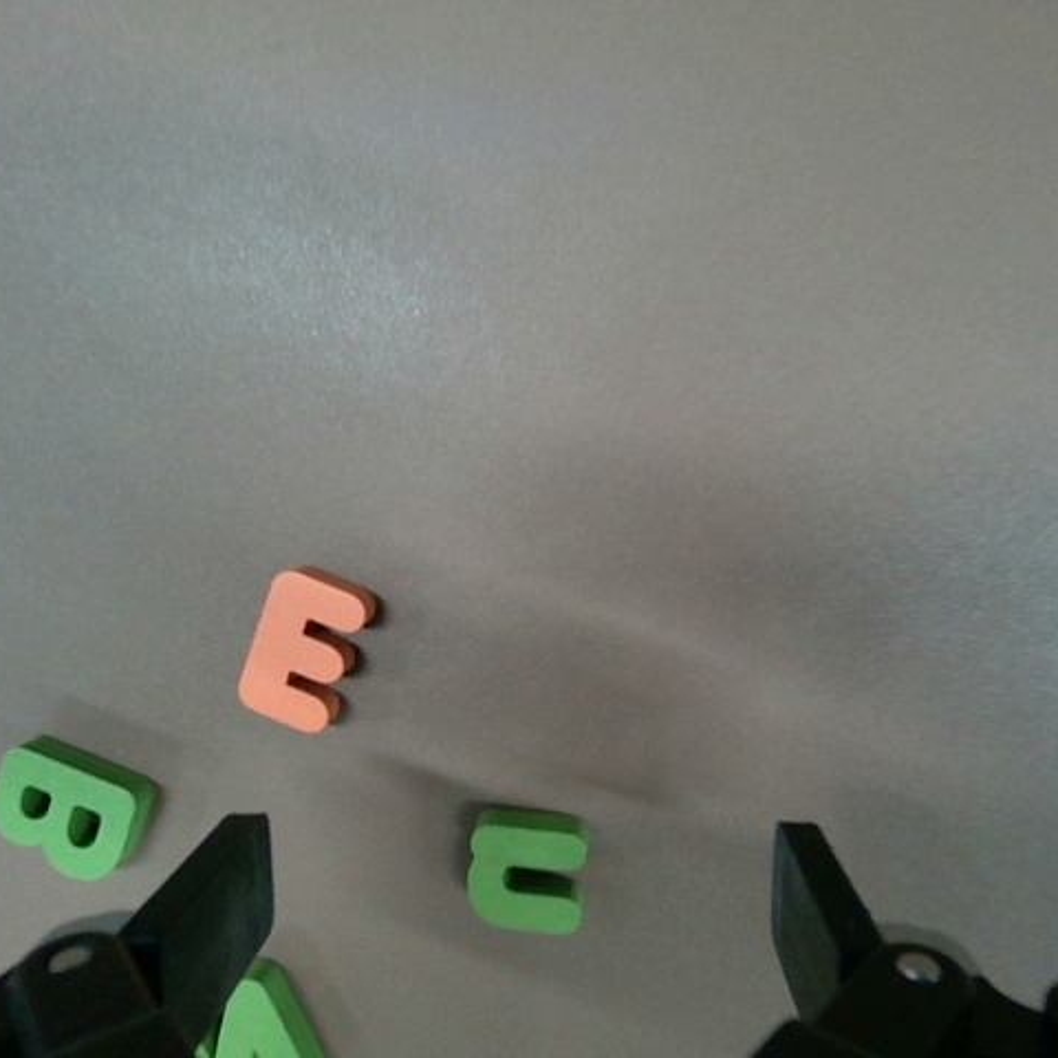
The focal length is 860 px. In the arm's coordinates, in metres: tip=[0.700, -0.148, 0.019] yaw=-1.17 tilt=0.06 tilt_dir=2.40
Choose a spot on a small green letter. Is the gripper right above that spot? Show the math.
Small green letter: at (69, 803)
Where the gripper would land: (534, 820)
Error right in the picture: about -0.104 m
Error up in the picture: about 0.003 m
Picture right, in the arm's axes = (cos(yaw), sin(yaw)) = (cos(-1.17), sin(-1.17)) = (0.390, -0.921)
Picture up, in the arm's axes = (-sin(yaw), cos(yaw)) = (0.921, 0.390)
Move = error right * picture right + error up * picture up = -0.104 * (0.390, -0.921) + 0.003 * (0.921, 0.390) = (-0.038, 0.097) m
Goal = tip + move = (0.700, -0.148) + (-0.038, 0.097) = (0.662, -0.051) m
Length of the move = sqrt((-0.038)^2 + 0.097^2) = 0.104 m
Lined up (within 0.02 m)? 0.104 >= 0.02, so no
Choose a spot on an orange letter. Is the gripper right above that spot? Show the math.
Orange letter: at (298, 655)
Where the gripper would land: (534, 820)
Error right in the picture: about -0.049 m
Error up in the picture: about 0.037 m
Picture right, in the arm's axes = (cos(yaw), sin(yaw)) = (cos(-1.17), sin(-1.17)) = (0.390, -0.921)
Picture up, in the arm's axes = (-sin(yaw), cos(yaw)) = (0.921, 0.390)
Move = error right * picture right + error up * picture up = -0.049 * (0.390, -0.921) + 0.037 * (0.921, 0.390) = (0.015, 0.060) m
Goal = tip + move = (0.700, -0.148) + (0.015, 0.060) = (0.715, -0.088) m
Length of the move = sqrt(0.015^2 + 0.060^2) = 0.062 m
Lined up (within 0.02 m)? 0.062 >= 0.02, so no
